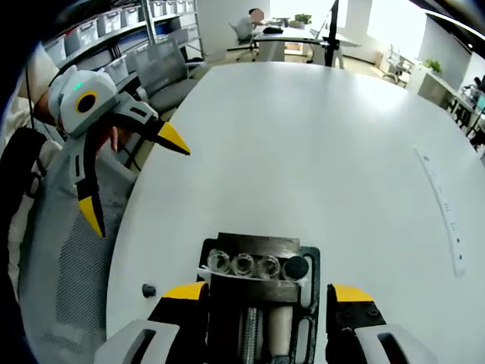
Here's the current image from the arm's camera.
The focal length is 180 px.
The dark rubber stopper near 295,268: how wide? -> 1.9 cm, roughly.
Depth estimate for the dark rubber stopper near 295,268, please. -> Close to 13.2 cm.
